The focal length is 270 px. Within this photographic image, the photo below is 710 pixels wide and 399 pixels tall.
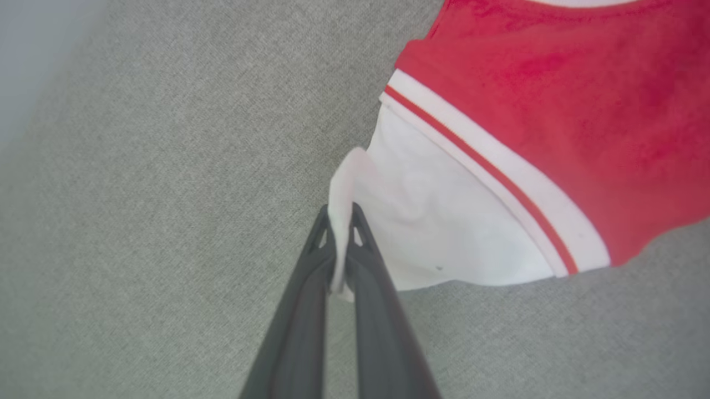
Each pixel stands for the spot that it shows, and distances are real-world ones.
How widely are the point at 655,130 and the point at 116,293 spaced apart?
31.7cm

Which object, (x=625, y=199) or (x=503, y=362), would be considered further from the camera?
(x=503, y=362)

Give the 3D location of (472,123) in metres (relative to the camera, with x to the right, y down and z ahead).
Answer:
(0.057, -0.033, 0.130)

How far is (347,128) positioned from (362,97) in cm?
1.8

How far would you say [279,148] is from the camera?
0.499 feet

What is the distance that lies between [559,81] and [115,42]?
0.276m

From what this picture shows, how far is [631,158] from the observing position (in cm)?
11.9

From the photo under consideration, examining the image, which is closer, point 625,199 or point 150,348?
point 625,199

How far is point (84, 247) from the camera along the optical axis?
17.8 centimetres

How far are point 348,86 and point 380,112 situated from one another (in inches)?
0.91

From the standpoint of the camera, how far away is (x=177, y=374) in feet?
0.543

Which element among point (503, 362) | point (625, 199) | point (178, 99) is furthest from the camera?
point (178, 99)

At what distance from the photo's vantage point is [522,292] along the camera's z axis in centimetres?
13.8

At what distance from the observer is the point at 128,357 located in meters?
0.172

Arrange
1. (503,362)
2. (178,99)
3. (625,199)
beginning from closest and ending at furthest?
(625,199)
(503,362)
(178,99)

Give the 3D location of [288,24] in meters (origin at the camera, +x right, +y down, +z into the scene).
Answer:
(-0.037, -0.095, 0.151)

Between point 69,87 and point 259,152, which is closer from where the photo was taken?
point 259,152

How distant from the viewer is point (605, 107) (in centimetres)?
12.4

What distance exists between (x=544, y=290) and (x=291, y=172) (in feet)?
0.485

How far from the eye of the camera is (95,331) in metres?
0.177

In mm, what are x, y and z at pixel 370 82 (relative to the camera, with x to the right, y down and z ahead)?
(8, -58, 144)

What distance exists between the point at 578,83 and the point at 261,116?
16.4 cm

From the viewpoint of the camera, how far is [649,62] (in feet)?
0.393
